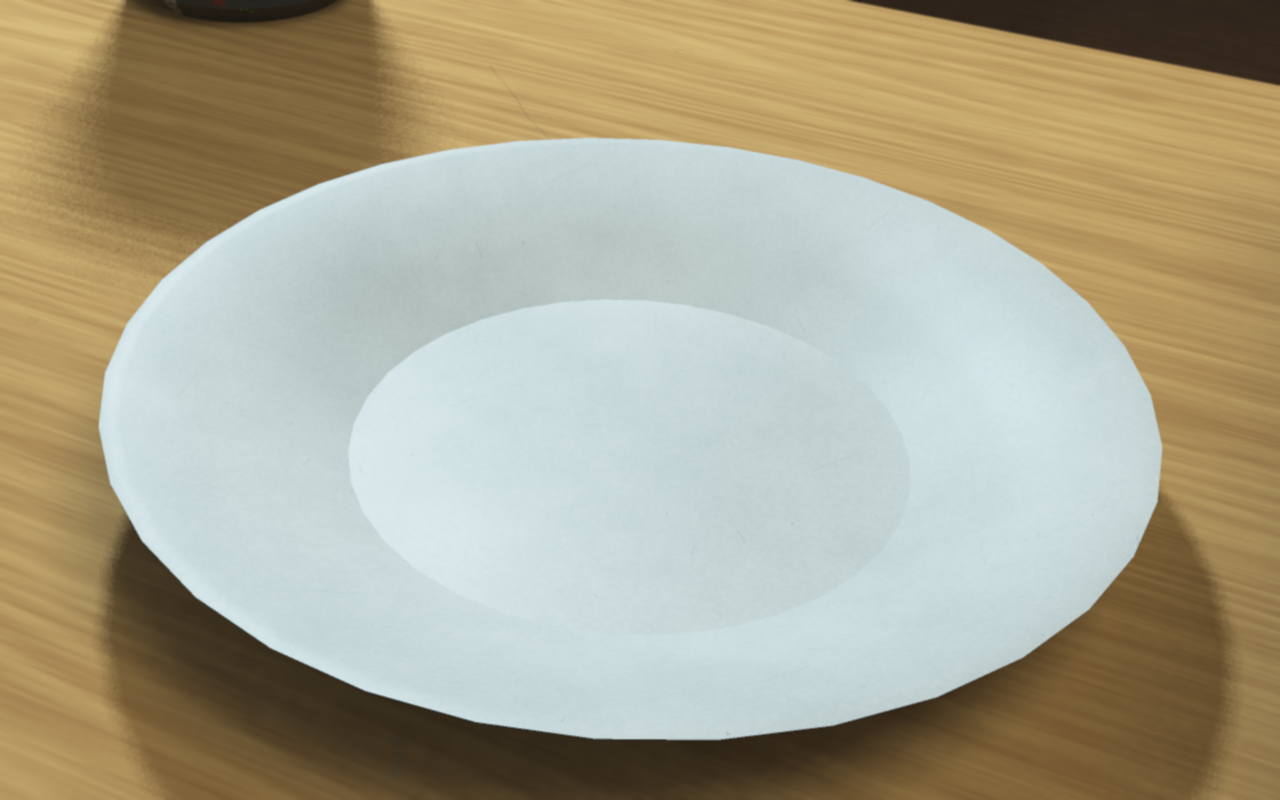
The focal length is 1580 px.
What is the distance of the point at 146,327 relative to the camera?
255mm

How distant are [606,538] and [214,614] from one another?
5.9 cm

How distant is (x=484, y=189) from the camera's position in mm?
309

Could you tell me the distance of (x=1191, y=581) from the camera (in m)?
0.247

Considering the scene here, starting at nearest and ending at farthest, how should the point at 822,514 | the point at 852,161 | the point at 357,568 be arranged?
the point at 357,568
the point at 822,514
the point at 852,161

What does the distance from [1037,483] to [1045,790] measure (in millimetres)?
52

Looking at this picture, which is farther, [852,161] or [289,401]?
[852,161]

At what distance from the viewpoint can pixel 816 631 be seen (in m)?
0.221

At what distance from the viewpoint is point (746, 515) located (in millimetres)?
249

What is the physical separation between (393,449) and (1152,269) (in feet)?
0.548

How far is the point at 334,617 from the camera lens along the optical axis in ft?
0.683

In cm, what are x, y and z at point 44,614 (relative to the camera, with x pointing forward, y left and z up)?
(22.9, 8.6, -3.1)

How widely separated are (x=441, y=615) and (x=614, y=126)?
0.601ft

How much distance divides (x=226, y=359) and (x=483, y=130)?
12.8 centimetres

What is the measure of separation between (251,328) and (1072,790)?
151 mm

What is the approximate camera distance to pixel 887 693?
19.4 centimetres

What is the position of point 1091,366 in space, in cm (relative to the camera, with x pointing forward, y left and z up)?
(26.2, -7.5, 0.6)

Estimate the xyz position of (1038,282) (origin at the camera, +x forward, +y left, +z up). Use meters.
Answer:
(0.282, -0.071, 0.021)

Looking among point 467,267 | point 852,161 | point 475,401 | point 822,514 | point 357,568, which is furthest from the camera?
point 852,161

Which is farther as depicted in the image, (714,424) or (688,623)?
(714,424)

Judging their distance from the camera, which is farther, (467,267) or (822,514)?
(467,267)

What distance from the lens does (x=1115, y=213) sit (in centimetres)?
35.0

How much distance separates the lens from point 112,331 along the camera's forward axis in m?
0.291
